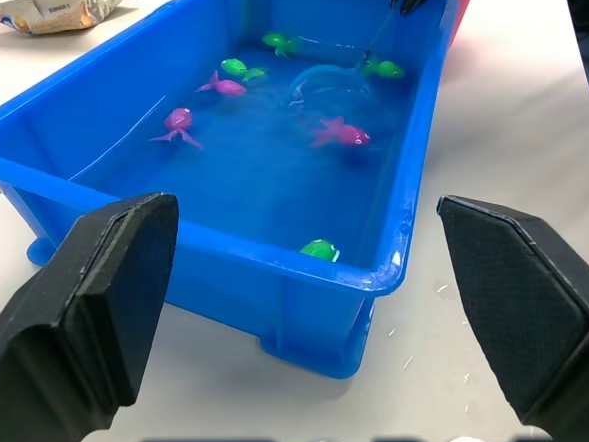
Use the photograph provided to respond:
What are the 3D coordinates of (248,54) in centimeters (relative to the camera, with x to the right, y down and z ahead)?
(-4.1, -14.7, 35.0)

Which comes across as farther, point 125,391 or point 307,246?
point 307,246

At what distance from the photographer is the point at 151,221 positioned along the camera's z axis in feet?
0.25

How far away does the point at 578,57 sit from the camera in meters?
0.42

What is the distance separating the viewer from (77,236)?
67 mm

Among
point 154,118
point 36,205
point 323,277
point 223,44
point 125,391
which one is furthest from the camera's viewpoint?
point 223,44

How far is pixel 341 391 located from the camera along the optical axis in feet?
0.56

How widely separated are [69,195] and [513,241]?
142mm

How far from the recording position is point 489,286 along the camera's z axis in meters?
0.08

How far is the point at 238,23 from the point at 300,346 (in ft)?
0.91

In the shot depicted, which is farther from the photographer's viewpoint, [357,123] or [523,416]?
[357,123]

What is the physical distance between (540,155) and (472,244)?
267 millimetres

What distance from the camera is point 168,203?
0.296ft

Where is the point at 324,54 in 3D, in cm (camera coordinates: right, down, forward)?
(2.5, -14.4, 34.4)

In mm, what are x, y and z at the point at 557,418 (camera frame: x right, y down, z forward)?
(42, 32, 63)

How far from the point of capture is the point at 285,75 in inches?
13.06

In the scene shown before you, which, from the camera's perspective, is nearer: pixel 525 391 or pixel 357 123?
pixel 525 391

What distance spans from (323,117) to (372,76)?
0.07 metres

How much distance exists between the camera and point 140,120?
25.0 centimetres

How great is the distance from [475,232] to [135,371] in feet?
0.24

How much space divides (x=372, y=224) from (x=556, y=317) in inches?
6.45

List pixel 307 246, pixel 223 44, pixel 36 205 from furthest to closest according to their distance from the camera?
pixel 223 44, pixel 307 246, pixel 36 205

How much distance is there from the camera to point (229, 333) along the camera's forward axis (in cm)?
18.5
